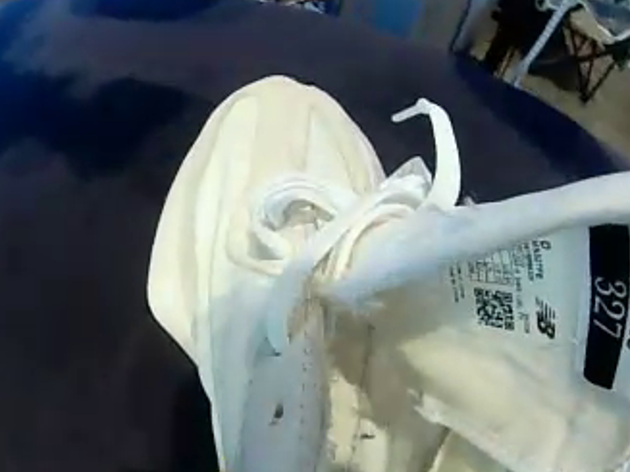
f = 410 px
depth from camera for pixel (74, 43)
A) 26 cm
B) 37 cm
B)
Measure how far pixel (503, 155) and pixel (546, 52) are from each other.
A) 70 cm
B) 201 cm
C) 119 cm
B)
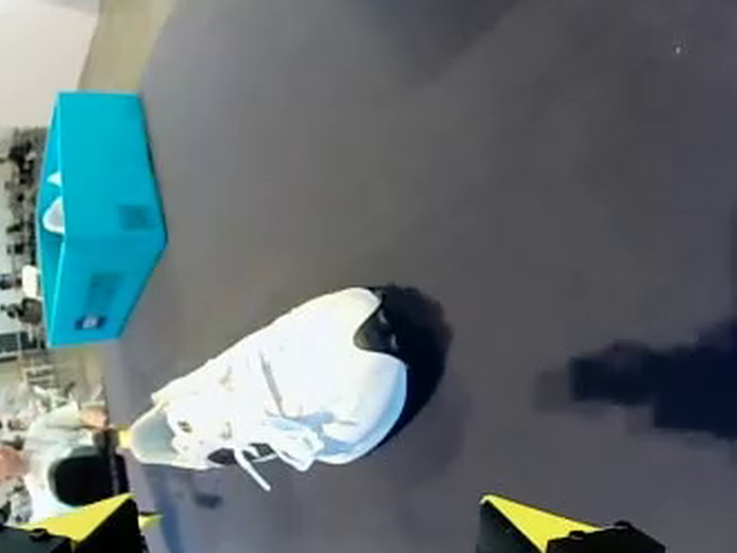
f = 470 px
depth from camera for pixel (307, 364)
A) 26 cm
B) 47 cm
A)
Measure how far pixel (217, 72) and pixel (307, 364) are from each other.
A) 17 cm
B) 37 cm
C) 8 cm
B)
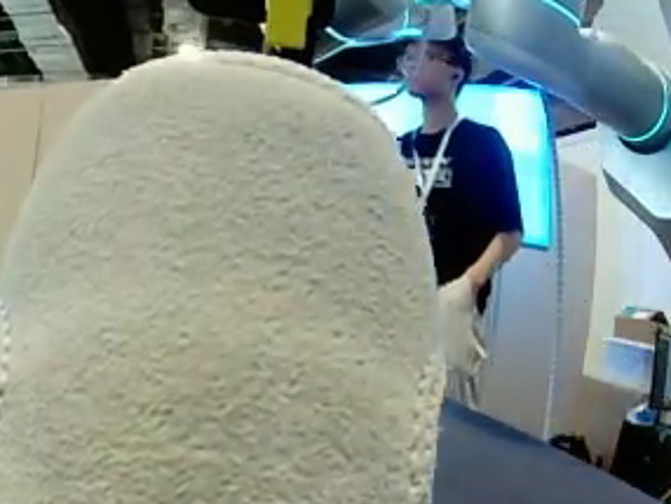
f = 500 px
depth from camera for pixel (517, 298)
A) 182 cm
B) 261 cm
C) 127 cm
B)
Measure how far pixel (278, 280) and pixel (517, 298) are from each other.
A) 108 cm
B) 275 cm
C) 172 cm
B)
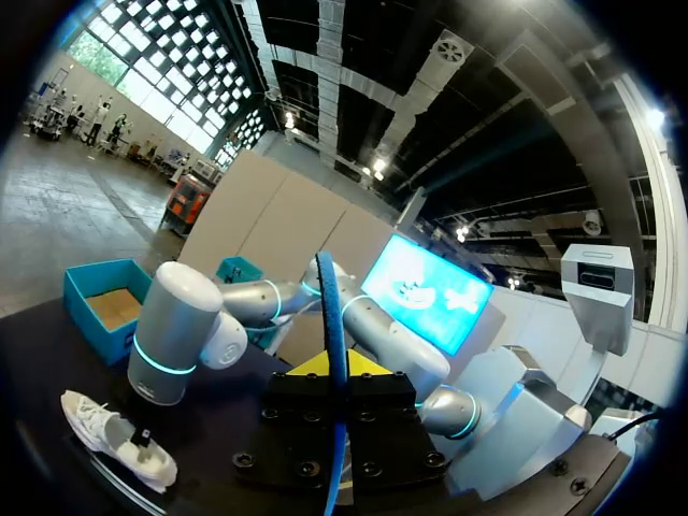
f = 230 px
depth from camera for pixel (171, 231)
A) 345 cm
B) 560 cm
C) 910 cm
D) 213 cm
A)
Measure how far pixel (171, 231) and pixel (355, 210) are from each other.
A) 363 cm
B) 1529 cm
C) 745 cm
A)
